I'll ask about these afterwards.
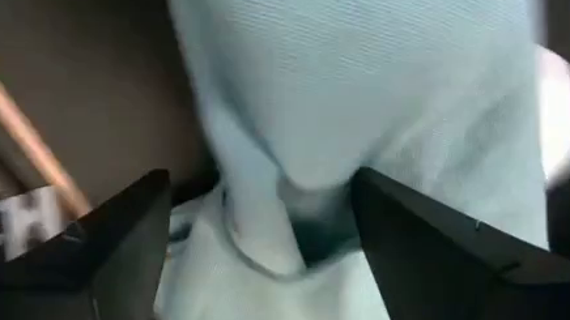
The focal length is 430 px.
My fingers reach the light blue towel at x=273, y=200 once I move 0.0 centimetres to the left, 0.1 centimetres down and 0.2 centimetres back.
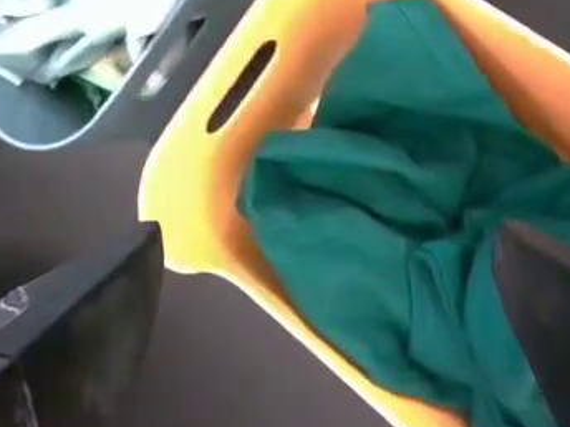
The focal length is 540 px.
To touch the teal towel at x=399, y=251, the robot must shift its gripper 4.9 centimetres to the right, 9.5 centimetres down and 16.2 centimetres forward.
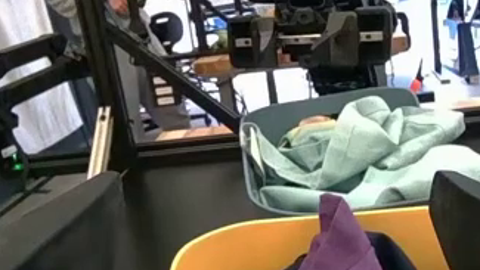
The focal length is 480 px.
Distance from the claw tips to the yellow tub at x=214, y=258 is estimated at 17.0 centimetres.
